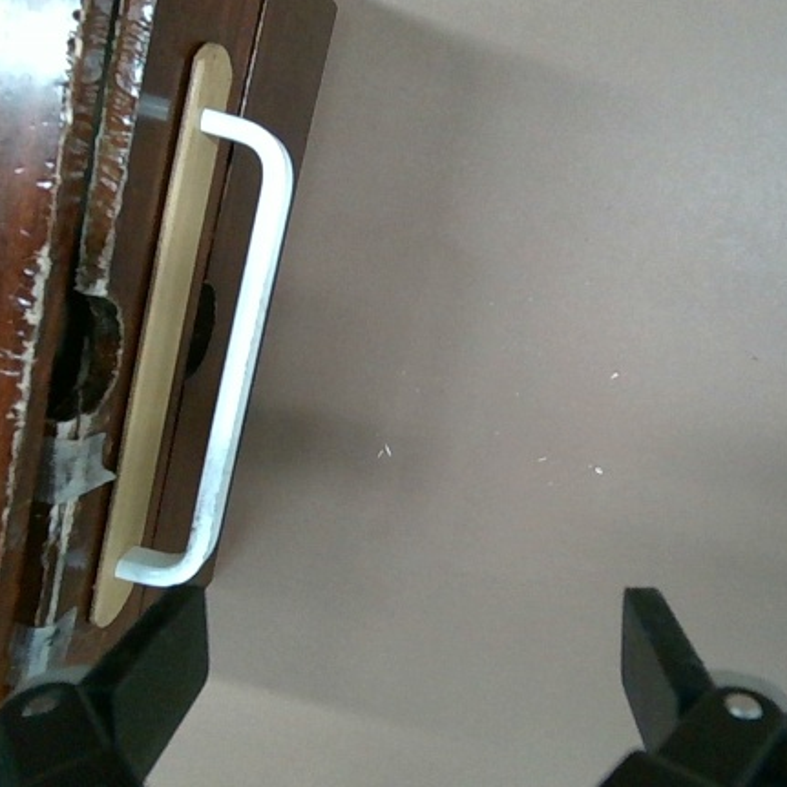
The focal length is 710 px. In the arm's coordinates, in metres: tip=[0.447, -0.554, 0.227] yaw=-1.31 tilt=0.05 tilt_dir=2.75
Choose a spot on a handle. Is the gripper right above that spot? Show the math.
Handle: pixel (146, 566)
Spot straight below the gripper: (452, 415)
Error right in the image ≈ -0.103 m
Error up in the image ≈ -0.021 m
Image right, in the arm's axes = (cos(yaw), sin(yaw)) = (cos(-1.31), sin(-1.31)) = (0.258, -0.966)
Image up, in the arm's axes = (-sin(yaw), cos(yaw)) = (0.966, 0.258)
Move = error right × image right + error up × image up = -0.103 × (0.258, -0.966) + (-0.021) × (0.966, 0.258) = (-0.047, 0.094) m
Goal = tip + move = (0.447, -0.554) + (-0.047, 0.094) = (0.400, -0.460) m
Length of the move = √((-0.047)² + 0.094²) = 0.105 m
Lined up (within 0.02 m)? 0.105 ≥ 0.02, so no
